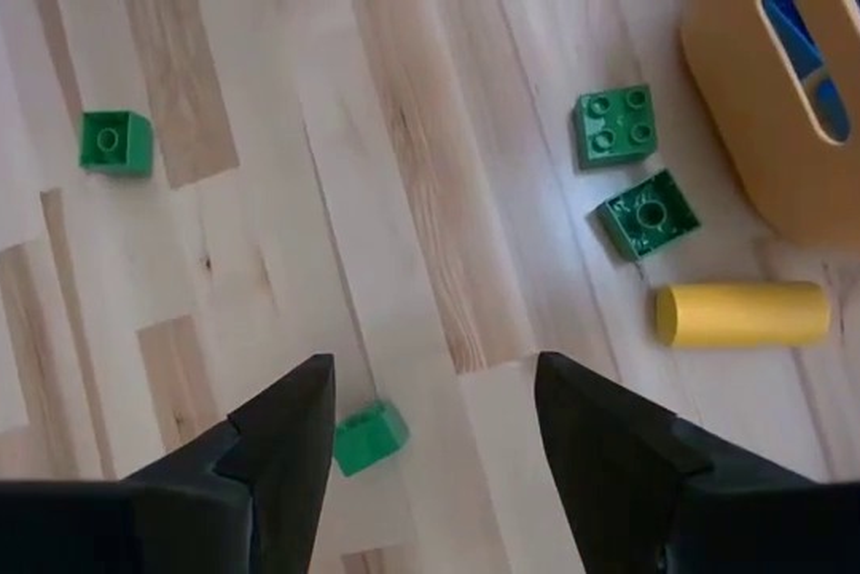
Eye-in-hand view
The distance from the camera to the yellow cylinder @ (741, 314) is 22.5 cm.
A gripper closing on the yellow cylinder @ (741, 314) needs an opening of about 2.9 cm.
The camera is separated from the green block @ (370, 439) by 24.9 cm.
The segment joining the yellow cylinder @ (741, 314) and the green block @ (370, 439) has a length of 17.6 cm.
